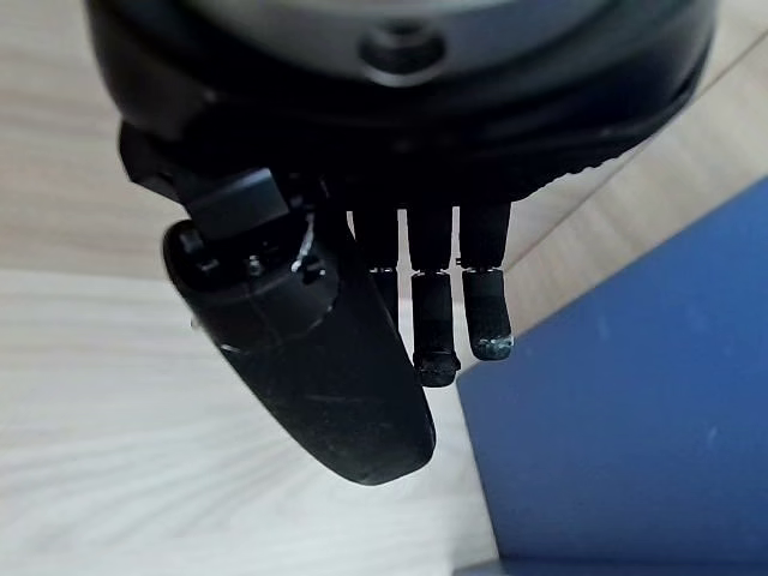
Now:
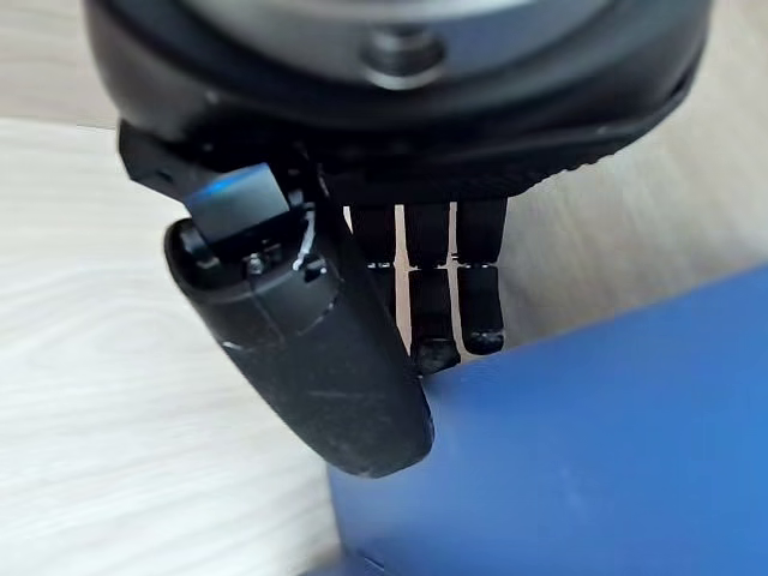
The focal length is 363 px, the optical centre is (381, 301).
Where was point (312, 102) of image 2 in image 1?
on the gripper
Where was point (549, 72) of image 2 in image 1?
on the gripper
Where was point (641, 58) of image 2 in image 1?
on the gripper
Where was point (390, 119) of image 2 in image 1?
on the gripper
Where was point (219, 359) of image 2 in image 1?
[381, 492]
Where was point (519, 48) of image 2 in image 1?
on the gripper
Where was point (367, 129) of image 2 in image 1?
on the gripper
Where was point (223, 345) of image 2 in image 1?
on the gripper
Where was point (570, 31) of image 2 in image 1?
on the gripper
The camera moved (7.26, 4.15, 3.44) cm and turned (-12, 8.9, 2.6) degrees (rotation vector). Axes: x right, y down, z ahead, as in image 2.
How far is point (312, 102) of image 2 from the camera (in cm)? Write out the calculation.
Match in image 1: it moves with the camera, so can't triangulate
Estimated depth ≈ 4.8 cm
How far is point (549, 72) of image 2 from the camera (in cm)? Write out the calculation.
Match in image 1: it moves with the camera, so can't triangulate
Estimated depth ≈ 4.7 cm
